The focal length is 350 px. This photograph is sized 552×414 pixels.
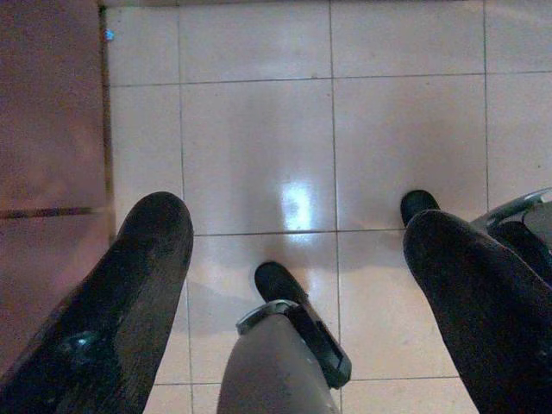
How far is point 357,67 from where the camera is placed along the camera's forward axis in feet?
2.143

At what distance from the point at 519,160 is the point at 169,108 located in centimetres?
68.4

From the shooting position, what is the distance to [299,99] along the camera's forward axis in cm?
65.8

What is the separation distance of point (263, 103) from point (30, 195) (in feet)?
1.335

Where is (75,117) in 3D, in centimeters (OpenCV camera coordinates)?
(-31.5, -14.0, 54.0)

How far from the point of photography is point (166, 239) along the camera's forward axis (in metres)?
0.080

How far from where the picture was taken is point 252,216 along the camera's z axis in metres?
0.677

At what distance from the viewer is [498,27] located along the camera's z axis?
645mm

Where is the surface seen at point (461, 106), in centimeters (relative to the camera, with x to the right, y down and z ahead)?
(35.3, -19.0, 65.1)

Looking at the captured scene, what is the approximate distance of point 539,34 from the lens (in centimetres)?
64.4

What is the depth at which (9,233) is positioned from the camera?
407 mm

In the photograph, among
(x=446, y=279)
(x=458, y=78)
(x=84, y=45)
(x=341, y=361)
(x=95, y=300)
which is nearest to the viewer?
(x=95, y=300)

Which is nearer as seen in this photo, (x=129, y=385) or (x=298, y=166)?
(x=129, y=385)

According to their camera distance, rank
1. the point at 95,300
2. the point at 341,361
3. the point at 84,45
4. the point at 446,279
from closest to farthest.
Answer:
the point at 95,300, the point at 446,279, the point at 341,361, the point at 84,45

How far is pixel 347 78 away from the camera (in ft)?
2.147

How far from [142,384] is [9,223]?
443mm

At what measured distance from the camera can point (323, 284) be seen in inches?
26.63

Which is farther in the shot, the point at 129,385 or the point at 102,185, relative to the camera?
the point at 102,185

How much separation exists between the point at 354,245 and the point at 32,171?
534mm

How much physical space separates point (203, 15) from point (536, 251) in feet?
2.134

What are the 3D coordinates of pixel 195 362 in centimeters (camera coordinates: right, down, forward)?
(-16.2, 31.2, 68.9)

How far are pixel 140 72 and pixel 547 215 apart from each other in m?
0.674
